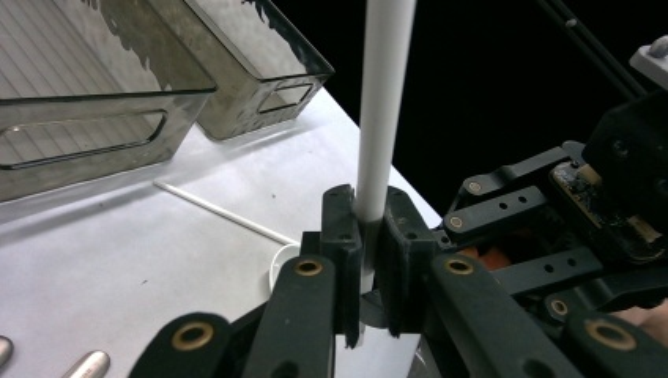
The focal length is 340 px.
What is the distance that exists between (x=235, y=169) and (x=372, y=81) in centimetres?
25.8

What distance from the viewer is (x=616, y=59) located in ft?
2.81

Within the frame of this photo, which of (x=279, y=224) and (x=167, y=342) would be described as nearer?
(x=167, y=342)

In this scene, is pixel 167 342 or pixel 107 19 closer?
pixel 167 342

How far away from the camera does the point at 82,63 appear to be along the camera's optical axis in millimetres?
262

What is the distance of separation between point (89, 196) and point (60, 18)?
0.17 m

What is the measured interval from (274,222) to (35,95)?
18.7 centimetres

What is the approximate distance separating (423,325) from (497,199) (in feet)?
0.29

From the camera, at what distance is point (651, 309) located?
0.416 ft

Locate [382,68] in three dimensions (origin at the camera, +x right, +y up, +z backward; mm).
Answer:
(9, 22, -63)

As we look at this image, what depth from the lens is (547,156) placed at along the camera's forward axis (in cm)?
15.7

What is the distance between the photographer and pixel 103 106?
0.17 m

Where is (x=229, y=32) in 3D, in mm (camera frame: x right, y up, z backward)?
(-132, 199, -430)

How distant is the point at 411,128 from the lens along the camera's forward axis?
1.09 meters

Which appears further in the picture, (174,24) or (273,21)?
(273,21)

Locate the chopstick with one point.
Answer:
(380, 118)

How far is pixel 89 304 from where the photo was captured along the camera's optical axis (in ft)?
0.58

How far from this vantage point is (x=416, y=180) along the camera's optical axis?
114.7cm
